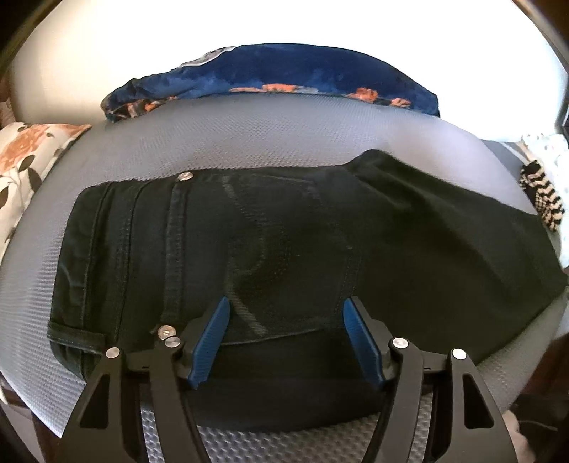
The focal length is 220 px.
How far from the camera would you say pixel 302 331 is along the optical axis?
123 millimetres

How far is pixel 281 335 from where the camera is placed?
0.121m

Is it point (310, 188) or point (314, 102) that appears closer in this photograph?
point (310, 188)

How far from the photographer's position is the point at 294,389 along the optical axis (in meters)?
0.102

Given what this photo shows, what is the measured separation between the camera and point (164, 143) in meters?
0.266

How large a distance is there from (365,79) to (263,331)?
0.486 metres

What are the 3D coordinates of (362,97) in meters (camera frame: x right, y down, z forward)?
(0.173, -0.306, 0.379)

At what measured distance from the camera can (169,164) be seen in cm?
23.5

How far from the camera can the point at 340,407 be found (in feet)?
0.314

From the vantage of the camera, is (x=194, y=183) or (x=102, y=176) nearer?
(x=194, y=183)

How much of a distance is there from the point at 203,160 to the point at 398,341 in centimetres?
25.7

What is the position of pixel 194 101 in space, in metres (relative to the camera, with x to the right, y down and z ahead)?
(-0.180, -0.279, 0.357)

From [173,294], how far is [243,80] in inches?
15.68

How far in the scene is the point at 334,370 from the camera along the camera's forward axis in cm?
10.9

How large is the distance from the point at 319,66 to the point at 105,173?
0.421 metres

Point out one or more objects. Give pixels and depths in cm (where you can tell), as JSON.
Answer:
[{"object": "grey mesh mattress", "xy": [248, 135]}, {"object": "blue floral blanket", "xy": [270, 82], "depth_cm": 34.5}, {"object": "floral pillow", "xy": [28, 164]}]

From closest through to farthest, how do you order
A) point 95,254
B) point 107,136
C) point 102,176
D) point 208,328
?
1. point 208,328
2. point 95,254
3. point 102,176
4. point 107,136

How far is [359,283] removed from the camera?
0.144 metres
